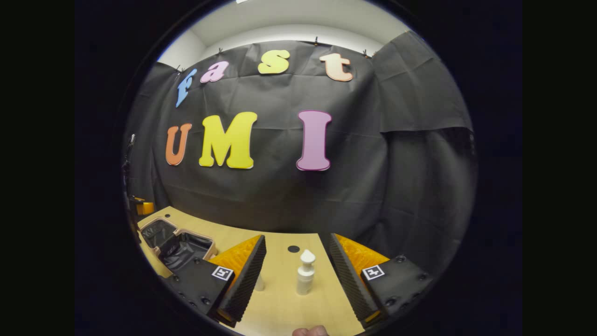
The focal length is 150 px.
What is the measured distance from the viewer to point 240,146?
2.374ft

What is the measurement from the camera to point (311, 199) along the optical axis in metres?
0.777

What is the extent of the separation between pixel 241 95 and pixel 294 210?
2.501 feet

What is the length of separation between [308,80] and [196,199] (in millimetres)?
1005

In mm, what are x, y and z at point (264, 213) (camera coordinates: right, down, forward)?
(-167, 187, 792)

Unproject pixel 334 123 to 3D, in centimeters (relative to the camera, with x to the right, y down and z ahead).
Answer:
(19.0, -33.4, 69.9)

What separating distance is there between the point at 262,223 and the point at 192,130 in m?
0.742

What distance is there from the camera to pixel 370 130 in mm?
720

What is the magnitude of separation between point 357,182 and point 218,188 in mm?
749

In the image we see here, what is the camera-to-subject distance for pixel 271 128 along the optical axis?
0.706 m

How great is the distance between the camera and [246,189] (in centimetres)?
75.9

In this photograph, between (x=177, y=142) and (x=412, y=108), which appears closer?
(x=412, y=108)

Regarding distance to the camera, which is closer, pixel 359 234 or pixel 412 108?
pixel 412 108

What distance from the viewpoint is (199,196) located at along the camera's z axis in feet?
2.541

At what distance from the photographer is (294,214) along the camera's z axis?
79.3 cm

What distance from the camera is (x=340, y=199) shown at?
782mm

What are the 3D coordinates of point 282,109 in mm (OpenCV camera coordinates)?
(-66, -415, 689)

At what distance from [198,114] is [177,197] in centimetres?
61.2

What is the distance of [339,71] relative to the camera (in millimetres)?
647

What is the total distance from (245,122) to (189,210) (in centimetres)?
71.0
